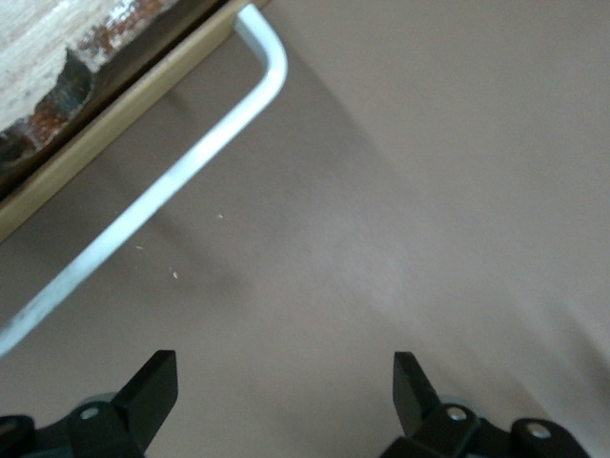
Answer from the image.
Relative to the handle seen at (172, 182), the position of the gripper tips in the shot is lower.
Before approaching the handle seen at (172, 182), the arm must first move 4.0 centimeters left and 8.3 centimeters up.
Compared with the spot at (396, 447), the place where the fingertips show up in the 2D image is higher.
